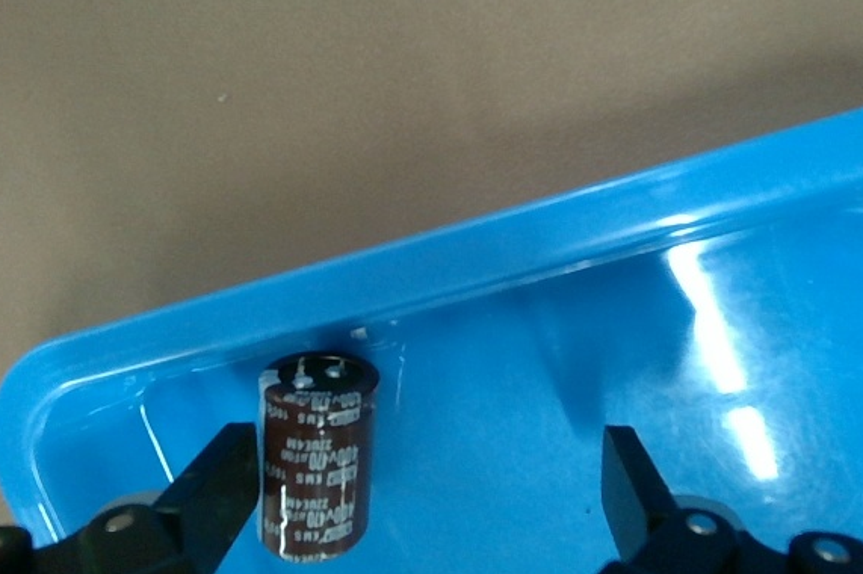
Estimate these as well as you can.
Query: how far to strafe and how far to raise or lower to aim at the dark brown cylindrical capacitor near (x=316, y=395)
I need it in m. Round it.
Result: Left 0.03 m and up 0.03 m
Query: Can you tell how far the dark brown cylindrical capacitor is from the camera, in m? Round it.
Result: 0.14 m
